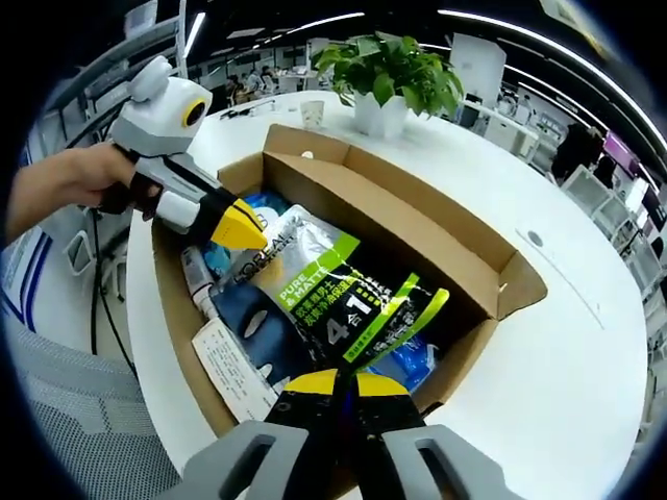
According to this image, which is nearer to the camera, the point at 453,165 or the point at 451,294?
the point at 451,294

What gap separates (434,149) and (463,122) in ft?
14.038

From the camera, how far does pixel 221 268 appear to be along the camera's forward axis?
19.3cm

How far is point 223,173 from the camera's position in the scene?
0.212 m

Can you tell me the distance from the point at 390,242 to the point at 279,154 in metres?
0.188

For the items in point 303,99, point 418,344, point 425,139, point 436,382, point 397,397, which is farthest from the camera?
point 303,99

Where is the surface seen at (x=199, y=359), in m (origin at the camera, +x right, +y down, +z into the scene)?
(-0.093, 0.060, 0.111)

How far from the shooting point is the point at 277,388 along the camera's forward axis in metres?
0.111

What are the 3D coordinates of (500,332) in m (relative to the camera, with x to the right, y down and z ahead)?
(0.173, 0.072, 0.191)

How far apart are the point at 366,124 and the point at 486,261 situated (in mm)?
465

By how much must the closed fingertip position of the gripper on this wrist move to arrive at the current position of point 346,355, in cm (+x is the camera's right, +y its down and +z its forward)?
(-0.9, -0.3, -0.5)

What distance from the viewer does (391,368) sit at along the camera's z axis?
0.135 m

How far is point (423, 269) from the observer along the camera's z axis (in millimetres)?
137

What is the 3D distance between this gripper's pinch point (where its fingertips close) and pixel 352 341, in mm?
13

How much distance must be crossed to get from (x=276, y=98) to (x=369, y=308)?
1.475 m

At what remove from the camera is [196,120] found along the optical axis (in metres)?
0.122

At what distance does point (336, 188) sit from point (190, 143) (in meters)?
0.150

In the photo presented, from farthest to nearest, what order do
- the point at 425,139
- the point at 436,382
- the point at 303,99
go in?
the point at 303,99
the point at 425,139
the point at 436,382

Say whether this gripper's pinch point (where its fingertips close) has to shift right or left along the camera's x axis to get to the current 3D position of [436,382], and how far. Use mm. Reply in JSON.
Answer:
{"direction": "right", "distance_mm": 40}

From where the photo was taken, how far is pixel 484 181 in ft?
1.319

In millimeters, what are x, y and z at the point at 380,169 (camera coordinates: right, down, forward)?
(55, -144, 299)

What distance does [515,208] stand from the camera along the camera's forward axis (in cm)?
34.8

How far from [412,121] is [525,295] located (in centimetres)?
82.3

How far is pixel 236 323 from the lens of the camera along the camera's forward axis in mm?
142

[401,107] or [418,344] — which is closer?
[418,344]

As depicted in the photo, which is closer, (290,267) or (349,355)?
(349,355)

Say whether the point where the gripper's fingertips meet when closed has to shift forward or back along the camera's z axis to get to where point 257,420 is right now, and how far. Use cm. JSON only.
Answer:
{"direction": "back", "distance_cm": 3.5}
